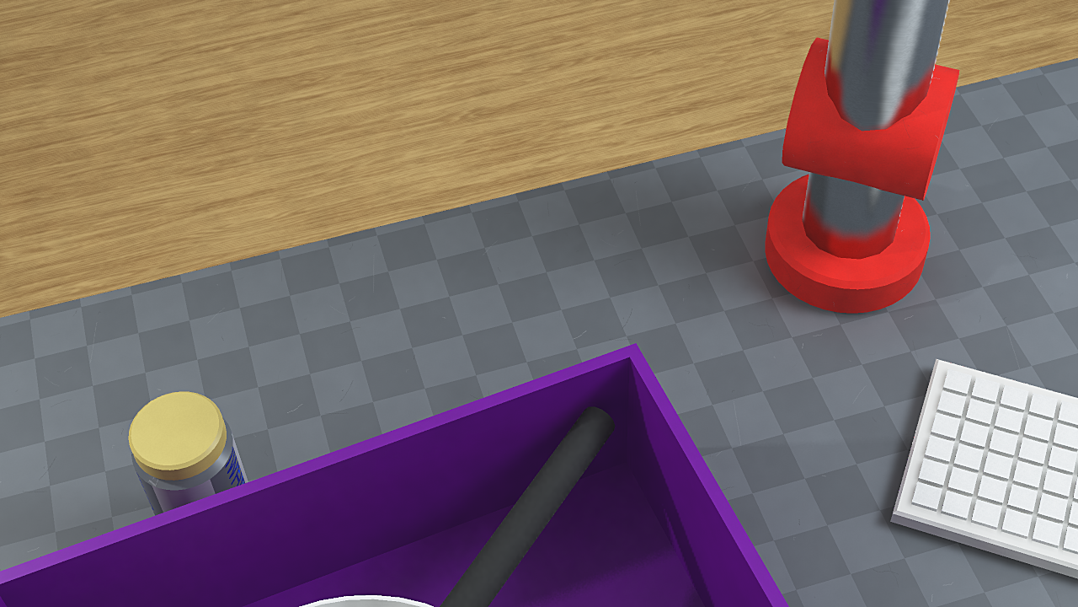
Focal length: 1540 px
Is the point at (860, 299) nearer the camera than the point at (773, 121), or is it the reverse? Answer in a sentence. The nearer to the camera, of the point at (860, 299) and the point at (773, 121), is the point at (860, 299).
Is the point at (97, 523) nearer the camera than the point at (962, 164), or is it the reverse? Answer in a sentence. The nearer to the camera, of the point at (97, 523) and the point at (962, 164), is the point at (97, 523).
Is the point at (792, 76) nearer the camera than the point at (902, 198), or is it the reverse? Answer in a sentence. The nearer to the camera, of the point at (792, 76) and the point at (902, 198), is the point at (902, 198).
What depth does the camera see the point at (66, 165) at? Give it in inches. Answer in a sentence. The z-distance from the camera to the point at (66, 165) is 87.2 in.
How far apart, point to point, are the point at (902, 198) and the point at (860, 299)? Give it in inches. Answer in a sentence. The 3D distance between the point at (902, 198) and the point at (860, 299) comes to 3.0 in.
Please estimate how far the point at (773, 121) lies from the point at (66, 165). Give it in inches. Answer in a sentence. As the crow flies, the point at (773, 121) to the point at (66, 165) is 40.2 in.
